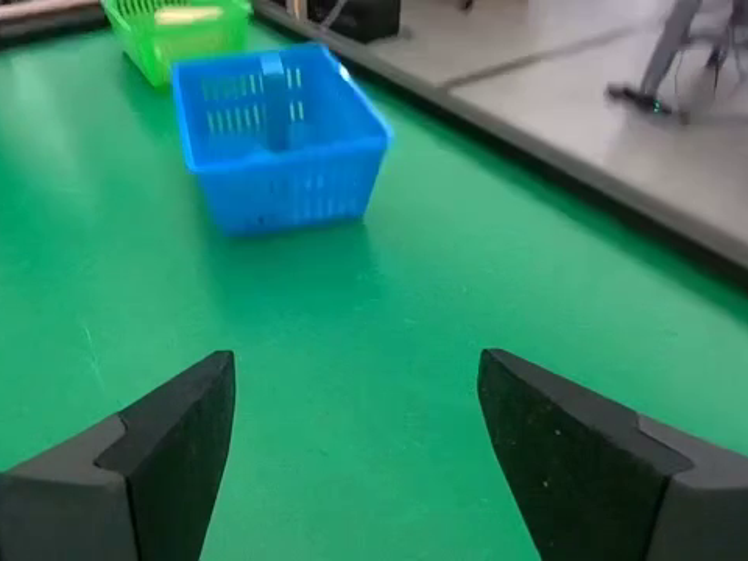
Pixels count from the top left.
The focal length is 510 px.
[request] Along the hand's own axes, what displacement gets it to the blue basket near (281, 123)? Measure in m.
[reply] The gripper should go 0.03 meters to the left, 0.04 meters up and 0.27 meters forward.
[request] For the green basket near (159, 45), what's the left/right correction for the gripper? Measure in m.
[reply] Something like 0.14 meters to the left.
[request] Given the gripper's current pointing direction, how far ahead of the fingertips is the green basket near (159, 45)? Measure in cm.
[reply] That'd be 38 centimeters.
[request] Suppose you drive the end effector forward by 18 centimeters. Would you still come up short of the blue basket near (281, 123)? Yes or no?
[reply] yes
